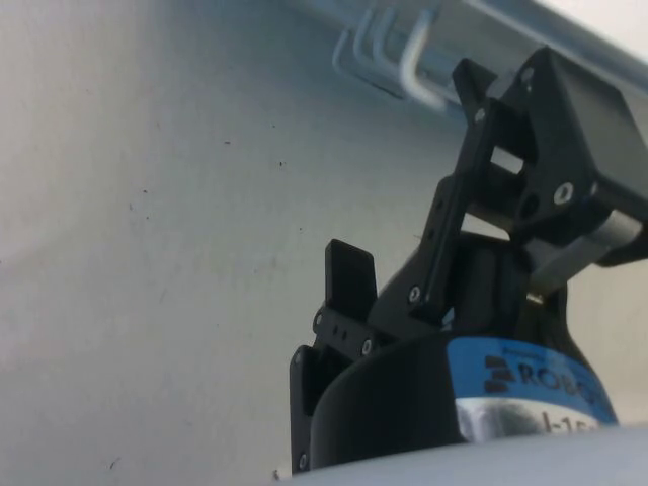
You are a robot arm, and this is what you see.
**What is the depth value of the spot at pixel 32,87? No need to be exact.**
It's 48 centimeters away.

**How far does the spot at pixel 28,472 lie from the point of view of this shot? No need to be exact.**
Estimated at 59 centimeters.

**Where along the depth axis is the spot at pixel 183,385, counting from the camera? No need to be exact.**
Approximately 57 centimeters.

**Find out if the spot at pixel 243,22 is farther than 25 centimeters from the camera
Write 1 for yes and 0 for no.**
1

